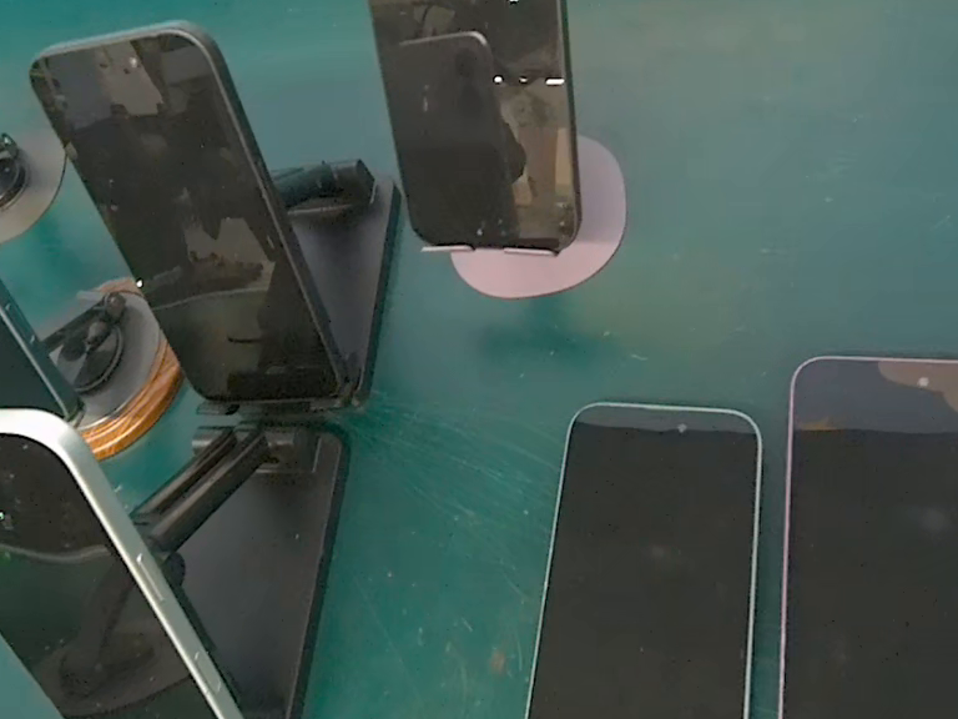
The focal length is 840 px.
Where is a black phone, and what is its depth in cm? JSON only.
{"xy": [190, 212], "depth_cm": 30.3}
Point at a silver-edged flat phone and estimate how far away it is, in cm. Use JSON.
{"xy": [643, 639], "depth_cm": 28.6}
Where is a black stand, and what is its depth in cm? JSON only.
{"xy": [275, 562], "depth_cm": 33.6}
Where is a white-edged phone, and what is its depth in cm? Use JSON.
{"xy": [59, 589], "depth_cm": 24.7}
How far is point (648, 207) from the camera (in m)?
0.368
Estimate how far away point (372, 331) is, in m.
0.372
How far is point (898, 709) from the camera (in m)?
0.256
